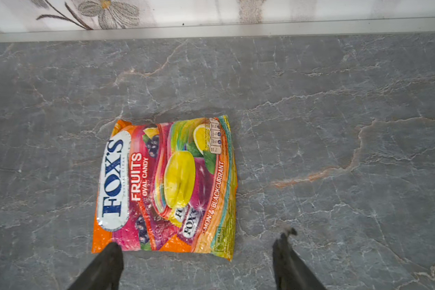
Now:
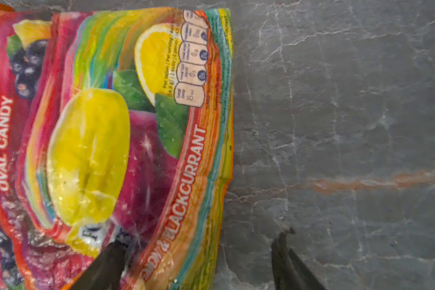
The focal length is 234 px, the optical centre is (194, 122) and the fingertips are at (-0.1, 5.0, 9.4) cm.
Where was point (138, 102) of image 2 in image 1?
[196, 154]
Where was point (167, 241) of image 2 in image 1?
[213, 209]
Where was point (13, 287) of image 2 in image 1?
[144, 245]
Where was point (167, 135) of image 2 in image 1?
[209, 165]
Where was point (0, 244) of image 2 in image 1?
[139, 223]
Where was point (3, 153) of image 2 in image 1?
[145, 180]
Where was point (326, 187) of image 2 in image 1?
[280, 185]
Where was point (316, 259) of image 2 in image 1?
[280, 218]
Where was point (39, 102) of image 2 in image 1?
[159, 158]
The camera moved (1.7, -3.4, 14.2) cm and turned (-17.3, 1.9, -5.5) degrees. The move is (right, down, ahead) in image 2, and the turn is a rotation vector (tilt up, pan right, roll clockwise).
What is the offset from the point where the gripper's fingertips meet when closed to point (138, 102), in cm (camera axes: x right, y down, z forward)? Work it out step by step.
Match in image 1: (196, 154)
Lens distortion: small
With the camera's turn undone = (196, 154) rotated by (17.3, -1.9, 5.5) degrees = (189, 83)
Parallax in x = 189 - 138 = 51 px
Pixels from centre = 189 - 194 = -5 px
Depth = (focal length * move right - pixels from centre * move ahead) / parallax = (234 * 1.7 - (-5) * 14.2) / 51 = (397.8 - (-71)) / 51 = 468.8 / 51 = 9.2 cm
Right of the camera = (x - centre x) * depth / focal length = (138 - 194) * 9.2 / 234 = -2.2 cm
Down from the camera = (y - centre y) * depth / focal length = (102 - 122) * 9.2 / 234 = -0.8 cm
Offset = (right, down, depth) - fingertips = (-2.2, -0.8, 9.2) - (-0.1, 5.0, 9.4) = (-2.1, -5.8, -0.2) cm
Would closing now pinch that exact spot? no
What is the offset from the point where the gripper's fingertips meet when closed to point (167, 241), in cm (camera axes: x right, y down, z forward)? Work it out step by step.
Match in image 1: (213, 209)
Lens distortion: small
With the camera's turn undone = (213, 209) rotated by (17.3, -1.9, 5.5) degrees = (200, 136)
Parallax in y = 136 - 241 = -105 px
Pixels from centre = 136 - 122 = 14 px
Depth = (focal length * move down - pixels from centre * move ahead) / parallax = (234 * (-3.4) - 14 * 14.2) / (-105) = (-795.6 - 198.8) / (-105) = -994.4 / (-105) = 9.5 cm
Right of the camera ≈ -1.1 cm
Down from the camera ≈ 4.5 cm
Offset = (right, down, depth) - fingertips = (-1.1, 4.5, 9.5) - (-0.1, 5.0, 9.4) = (-1.0, -0.5, 0.1) cm
Would closing now pinch that exact spot? yes
